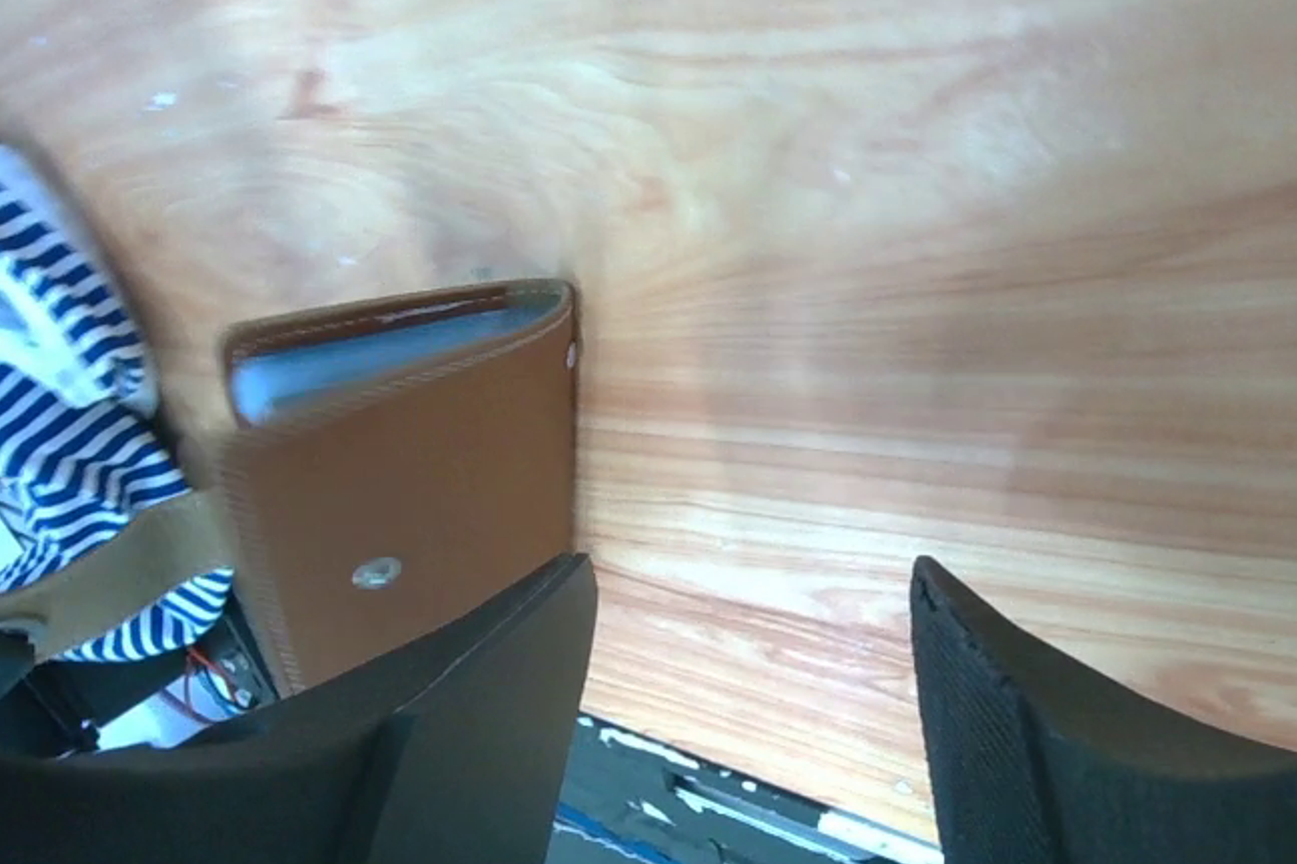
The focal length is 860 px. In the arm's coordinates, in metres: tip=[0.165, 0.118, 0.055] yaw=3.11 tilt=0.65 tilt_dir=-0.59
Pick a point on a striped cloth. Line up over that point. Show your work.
Striped cloth: at (45, 432)
Where the gripper would land: (853, 469)
Offset right in the image: about -0.334 m
Offset up in the image: about -0.071 m (measured in the arm's xy plane; from this camera angle, the point appears above the landing spot)
Image right, in the arm's axes = (cos(yaw), sin(yaw)) = (cos(3.11), sin(3.11)) = (-1.000, 0.032)
Image up, in the arm's axes = (-sin(yaw), cos(yaw)) = (-0.032, -1.000)
Move = offset right * image right + offset up * image up = -0.334 * (-1.000, 0.032) + (-0.071) * (-0.032, -1.000) = (0.336, 0.060) m
Goal = tip + move = (0.165, 0.118) + (0.336, 0.060) = (0.501, 0.178) m
Distance to move = sqrt(0.336^2 + 0.060^2) = 0.341 m
Already lined up (within 0.02 m)? 0.341 >= 0.02, so no
